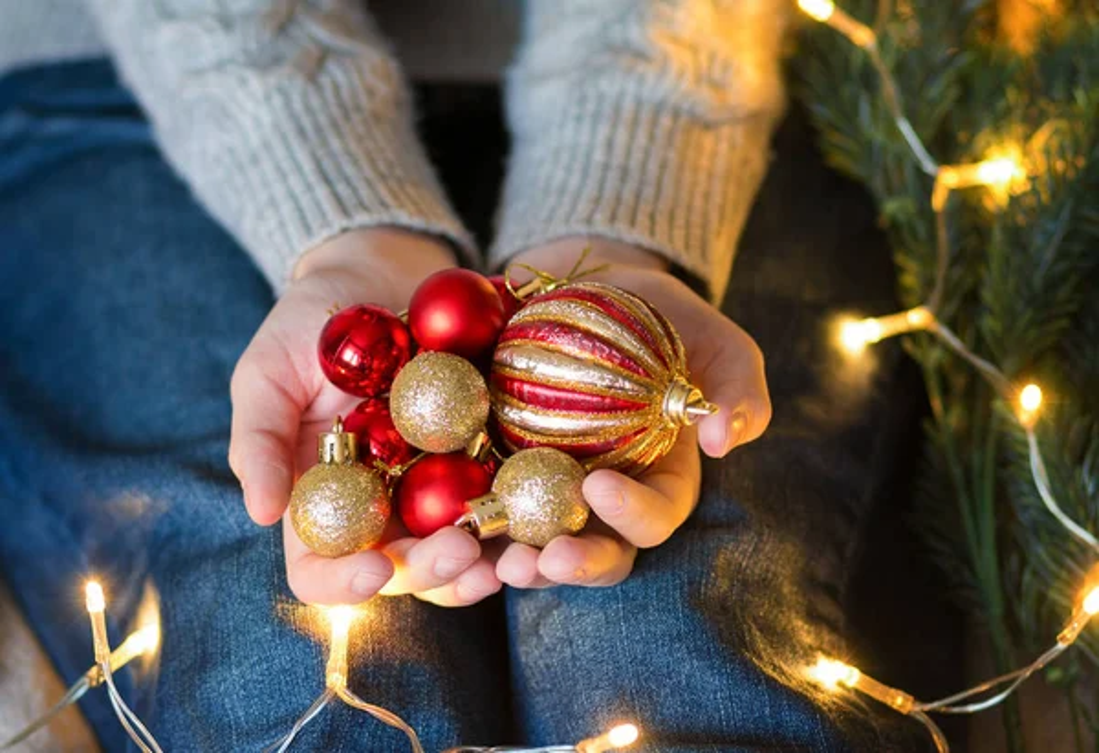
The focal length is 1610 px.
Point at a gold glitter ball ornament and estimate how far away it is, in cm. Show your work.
Pixel: (339, 499)
Endpoints: (339, 420), (339, 556)
Size in the image = 556 - 420 = 136 px
True size ≈ 4.8 cm
Distance = focal length × true size / size in the image = 1610 × 4.8 / 136 = 56.8 cm
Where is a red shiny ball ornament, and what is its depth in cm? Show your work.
Pixel: (457, 314)
Endpoints: (409, 305), (506, 321)
Size in the image = √((506 - 409)² + (321 - 305)²) = 98 px
True size ≈ 3.6 cm
Distance = focal length × true size / size in the image = 1610 × 3.6 / 98 = 59.1 cm
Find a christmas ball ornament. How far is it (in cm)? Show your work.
Pixel: (594, 378)
Endpoints: (497, 347), (713, 411)
Size in the image = √((713 - 497)² + (411 - 347)²) = 225 px
True size ≈ 8.0 cm
Distance = focal length × true size / size in the image = 1610 × 8.0 / 225 = 57.2 cm
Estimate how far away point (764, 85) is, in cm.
80.5
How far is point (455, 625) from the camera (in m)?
0.648
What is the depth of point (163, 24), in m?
0.782
